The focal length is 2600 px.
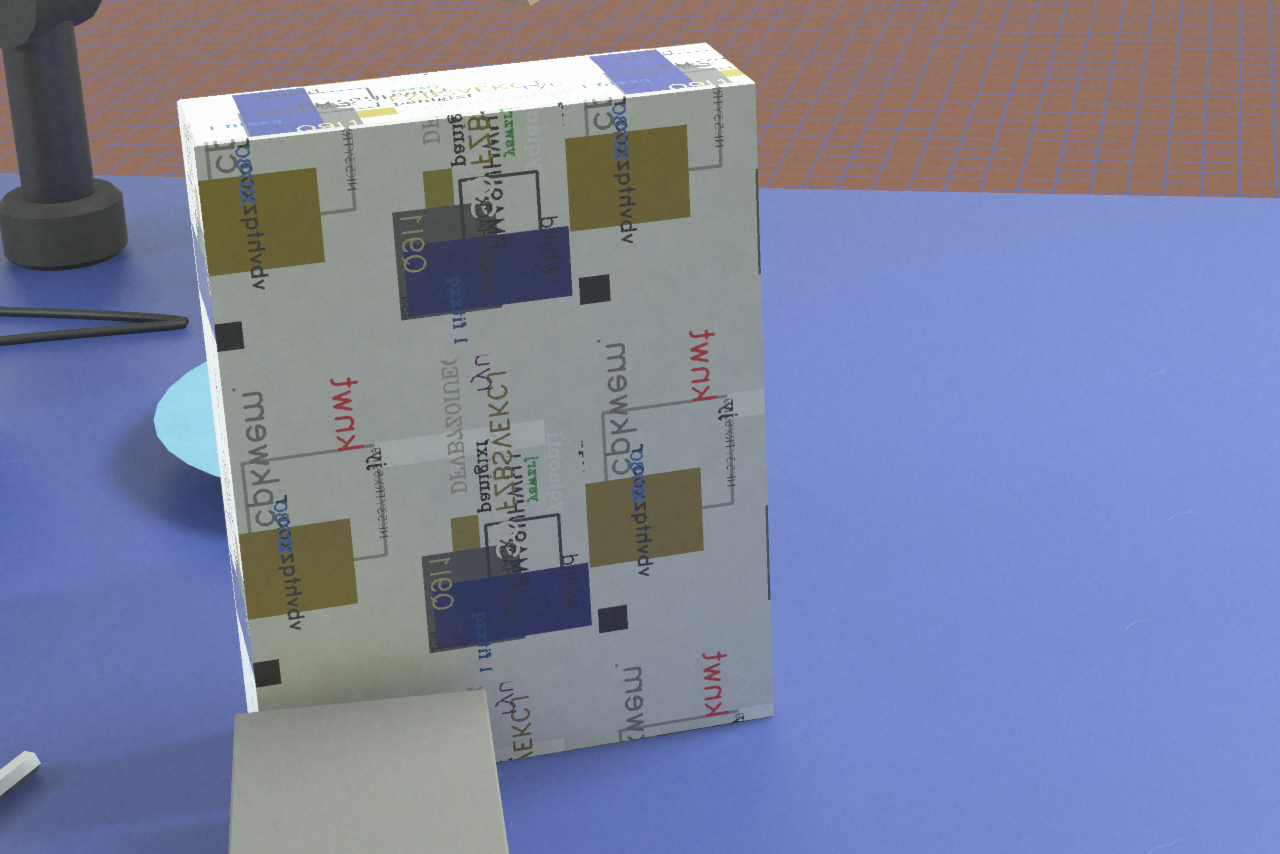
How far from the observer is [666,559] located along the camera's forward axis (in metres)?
0.89

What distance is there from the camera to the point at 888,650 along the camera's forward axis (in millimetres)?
962

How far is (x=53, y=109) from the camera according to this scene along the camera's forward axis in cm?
139.9

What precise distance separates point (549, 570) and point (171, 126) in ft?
12.26

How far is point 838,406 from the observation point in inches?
46.72

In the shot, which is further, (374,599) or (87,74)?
(87,74)

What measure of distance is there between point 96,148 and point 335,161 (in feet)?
12.09

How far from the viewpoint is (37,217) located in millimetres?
1407

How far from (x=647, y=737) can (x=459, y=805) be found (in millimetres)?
128

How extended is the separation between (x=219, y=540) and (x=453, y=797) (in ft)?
1.02

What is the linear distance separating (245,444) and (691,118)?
17.7 centimetres

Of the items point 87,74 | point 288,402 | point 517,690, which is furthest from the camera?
point 87,74

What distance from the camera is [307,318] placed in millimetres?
822

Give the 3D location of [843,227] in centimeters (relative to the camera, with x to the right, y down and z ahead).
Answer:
(11.2, -11.0, 142.9)

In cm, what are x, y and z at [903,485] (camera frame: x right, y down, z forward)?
(11.2, 2.5, 110.1)

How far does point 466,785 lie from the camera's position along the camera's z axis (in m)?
0.81

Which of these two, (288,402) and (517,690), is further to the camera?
(517,690)

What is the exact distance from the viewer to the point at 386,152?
2.653 ft

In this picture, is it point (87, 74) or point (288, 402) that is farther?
point (87, 74)

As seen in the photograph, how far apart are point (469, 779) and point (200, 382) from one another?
43.7 centimetres

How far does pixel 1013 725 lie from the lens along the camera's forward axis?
906 mm

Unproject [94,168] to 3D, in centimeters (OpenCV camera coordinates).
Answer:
(-89.5, -42.4, 426.6)

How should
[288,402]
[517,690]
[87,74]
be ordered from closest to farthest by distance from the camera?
1. [288,402]
2. [517,690]
3. [87,74]
